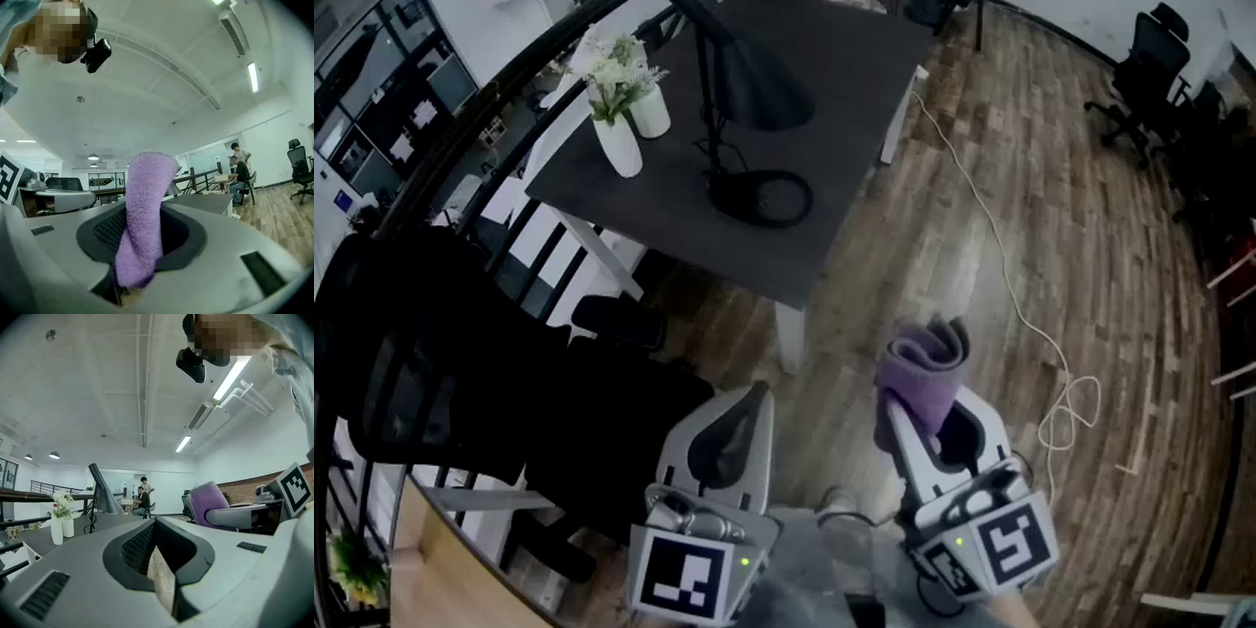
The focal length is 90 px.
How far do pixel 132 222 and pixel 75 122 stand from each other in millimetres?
3887

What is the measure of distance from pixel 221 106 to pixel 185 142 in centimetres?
226.4

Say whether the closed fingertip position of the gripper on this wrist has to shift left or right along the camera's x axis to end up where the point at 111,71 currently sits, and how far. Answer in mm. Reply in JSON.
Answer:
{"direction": "left", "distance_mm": 955}

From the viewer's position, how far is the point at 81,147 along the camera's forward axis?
379.7 centimetres

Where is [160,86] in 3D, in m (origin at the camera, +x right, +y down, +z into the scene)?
(0.155, -2.022, 2.290)

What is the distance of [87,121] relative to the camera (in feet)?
8.528

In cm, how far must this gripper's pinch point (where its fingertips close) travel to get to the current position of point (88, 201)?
9.0

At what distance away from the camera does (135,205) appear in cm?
8.0

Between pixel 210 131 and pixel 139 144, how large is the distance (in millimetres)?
3724

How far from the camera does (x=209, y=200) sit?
1.070 m

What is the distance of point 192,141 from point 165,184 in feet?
14.908

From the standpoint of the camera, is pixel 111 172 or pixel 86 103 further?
pixel 111 172

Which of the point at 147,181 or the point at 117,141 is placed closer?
the point at 147,181

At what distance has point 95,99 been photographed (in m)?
2.031

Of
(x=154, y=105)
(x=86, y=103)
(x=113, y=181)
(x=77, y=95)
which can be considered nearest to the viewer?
(x=77, y=95)

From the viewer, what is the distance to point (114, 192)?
0.968m

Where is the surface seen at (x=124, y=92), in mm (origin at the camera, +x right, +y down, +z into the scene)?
(-883, -1856, 2179)

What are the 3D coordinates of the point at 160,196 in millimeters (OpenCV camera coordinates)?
(4, 41, 91)

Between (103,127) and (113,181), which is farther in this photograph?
(113,181)

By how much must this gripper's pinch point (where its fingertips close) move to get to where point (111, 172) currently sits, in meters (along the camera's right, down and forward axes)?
(-3.214, 1.111, 6.012)

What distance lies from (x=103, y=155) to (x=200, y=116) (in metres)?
6.023

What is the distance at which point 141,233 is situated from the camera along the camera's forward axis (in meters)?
0.075

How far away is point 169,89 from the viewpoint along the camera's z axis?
2.439 m

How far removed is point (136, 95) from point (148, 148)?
3.444m

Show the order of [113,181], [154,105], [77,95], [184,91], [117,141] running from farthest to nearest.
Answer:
[113,181] > [117,141] > [154,105] > [184,91] > [77,95]

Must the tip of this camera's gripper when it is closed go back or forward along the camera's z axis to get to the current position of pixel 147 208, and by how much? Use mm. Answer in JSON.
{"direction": "back", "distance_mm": 24}

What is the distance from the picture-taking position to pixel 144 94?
2458 mm
